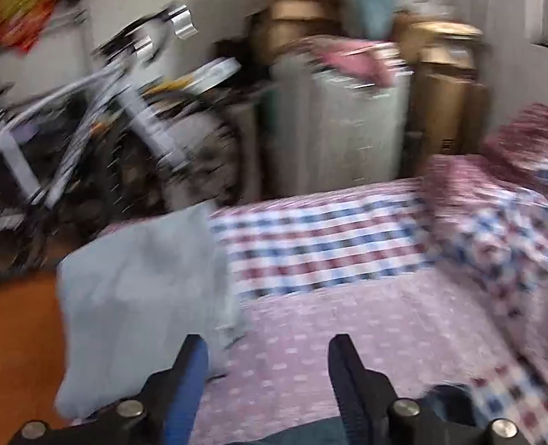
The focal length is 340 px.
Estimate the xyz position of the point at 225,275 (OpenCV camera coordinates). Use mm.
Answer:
(-64, 70, 440)

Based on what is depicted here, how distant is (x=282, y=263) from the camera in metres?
0.588

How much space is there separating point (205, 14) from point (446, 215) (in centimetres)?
154.3

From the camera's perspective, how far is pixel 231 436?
0.321 metres

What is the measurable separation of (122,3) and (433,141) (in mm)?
1593

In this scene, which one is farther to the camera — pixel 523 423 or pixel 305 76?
pixel 305 76

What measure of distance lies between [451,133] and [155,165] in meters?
1.218

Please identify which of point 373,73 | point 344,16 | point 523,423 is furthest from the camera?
point 344,16

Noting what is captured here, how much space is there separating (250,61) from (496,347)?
155.6 cm

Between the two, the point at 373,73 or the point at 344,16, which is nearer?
the point at 373,73

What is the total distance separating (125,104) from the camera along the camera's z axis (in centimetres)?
113.5

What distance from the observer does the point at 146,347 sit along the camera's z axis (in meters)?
0.336

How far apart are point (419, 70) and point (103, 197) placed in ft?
4.274

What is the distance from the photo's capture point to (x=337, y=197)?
2.619 feet

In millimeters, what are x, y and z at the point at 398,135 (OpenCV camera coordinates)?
(477, -342, 1228)

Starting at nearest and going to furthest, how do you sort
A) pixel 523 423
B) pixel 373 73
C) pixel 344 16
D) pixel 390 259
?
pixel 523 423 → pixel 390 259 → pixel 373 73 → pixel 344 16

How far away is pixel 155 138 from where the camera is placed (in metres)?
1.255

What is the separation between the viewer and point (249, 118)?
60.09 inches

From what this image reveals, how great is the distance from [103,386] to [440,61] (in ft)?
4.447

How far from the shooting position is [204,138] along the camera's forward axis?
1.455 metres

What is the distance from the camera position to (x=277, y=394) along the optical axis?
369 millimetres

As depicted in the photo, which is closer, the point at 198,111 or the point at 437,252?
the point at 437,252

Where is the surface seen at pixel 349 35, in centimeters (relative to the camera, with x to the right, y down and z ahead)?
(29.8, -75.7, 119.6)
